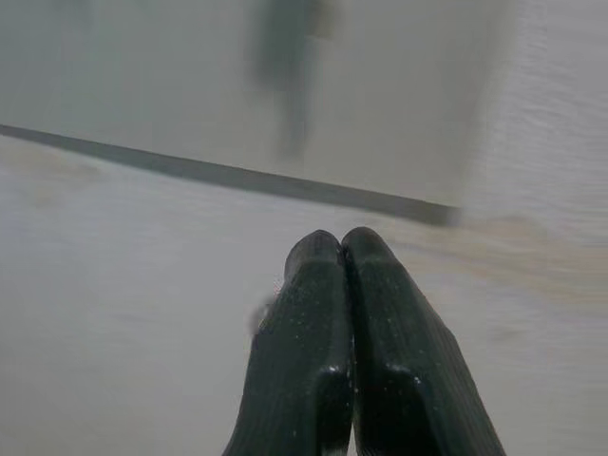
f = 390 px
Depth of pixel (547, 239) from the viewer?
Roughly 169 mm

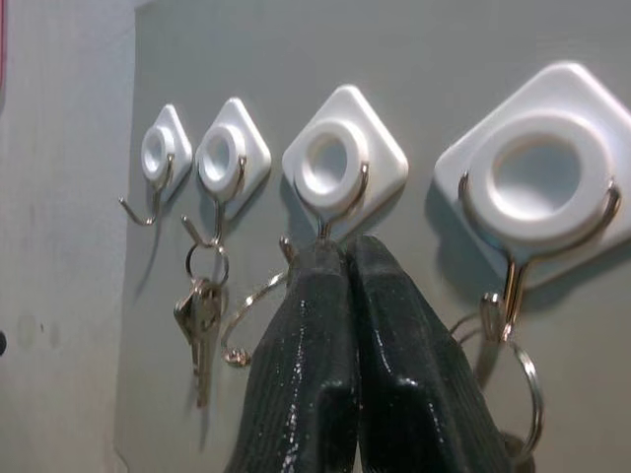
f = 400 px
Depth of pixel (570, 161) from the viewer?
Roughly 95 mm

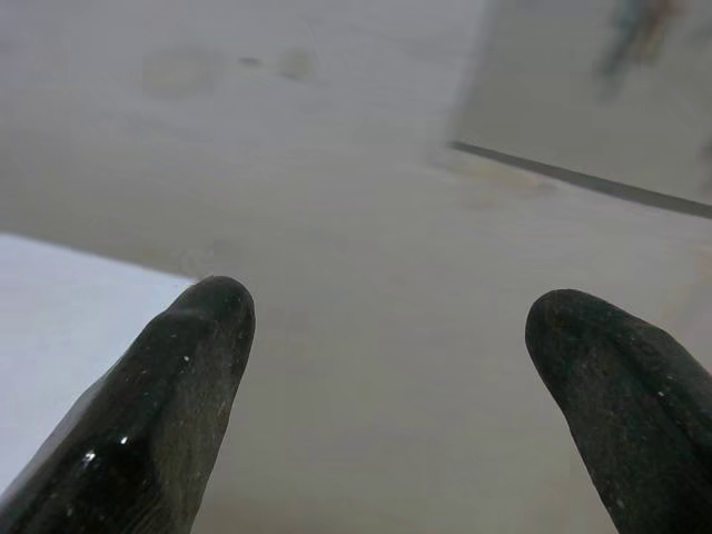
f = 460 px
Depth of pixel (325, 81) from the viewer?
Roughly 368 mm

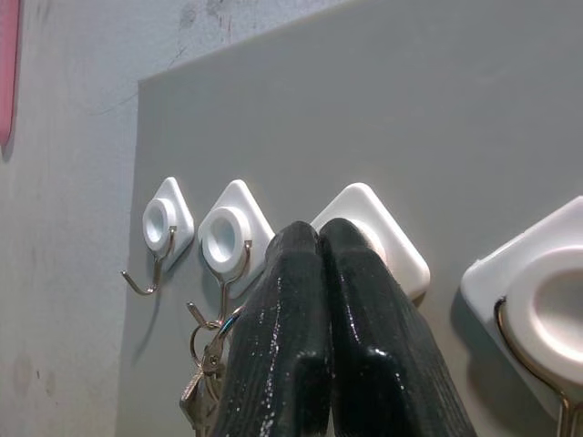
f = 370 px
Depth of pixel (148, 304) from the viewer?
Roughly 233 mm

